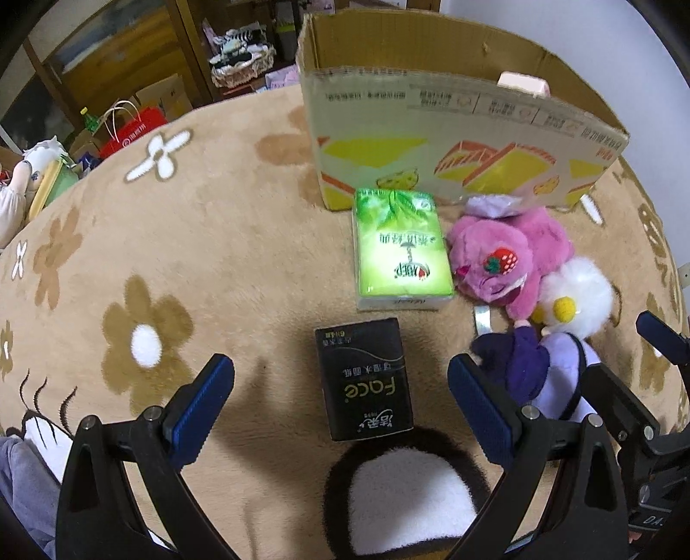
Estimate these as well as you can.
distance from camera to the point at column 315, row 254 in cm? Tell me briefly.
Depth: 17.4 centimetres.
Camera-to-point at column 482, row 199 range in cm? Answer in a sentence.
The camera is 15.1 centimetres from the point at column 482, row 199.
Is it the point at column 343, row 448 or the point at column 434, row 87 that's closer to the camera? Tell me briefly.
I'd say the point at column 434, row 87.
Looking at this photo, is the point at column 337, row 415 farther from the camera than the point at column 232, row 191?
No
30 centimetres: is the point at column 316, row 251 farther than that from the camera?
No
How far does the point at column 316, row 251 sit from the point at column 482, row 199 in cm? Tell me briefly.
I get 11.7 centimetres.
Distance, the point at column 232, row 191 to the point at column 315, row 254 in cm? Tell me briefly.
Approximately 9.3 centimetres.
